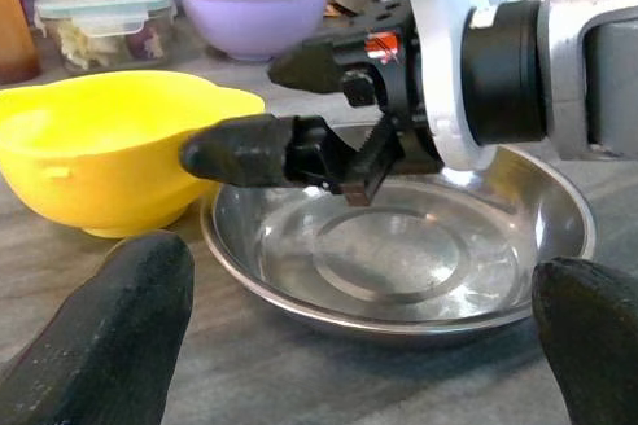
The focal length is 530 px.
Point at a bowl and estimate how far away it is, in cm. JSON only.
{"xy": [424, 267], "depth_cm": 23.1}
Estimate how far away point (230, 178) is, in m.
0.199
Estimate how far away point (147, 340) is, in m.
0.076
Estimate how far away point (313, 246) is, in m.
0.240
